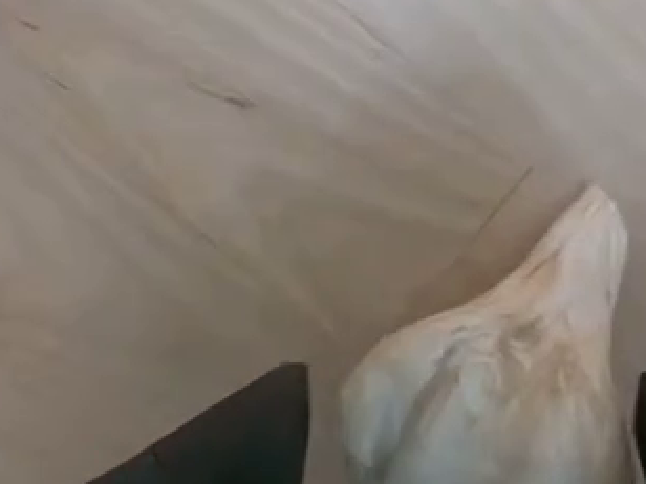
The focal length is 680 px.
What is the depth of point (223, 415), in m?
0.083
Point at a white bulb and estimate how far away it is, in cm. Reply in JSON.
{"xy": [498, 432], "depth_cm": 10.3}
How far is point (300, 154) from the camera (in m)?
0.119
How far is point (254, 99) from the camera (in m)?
0.117
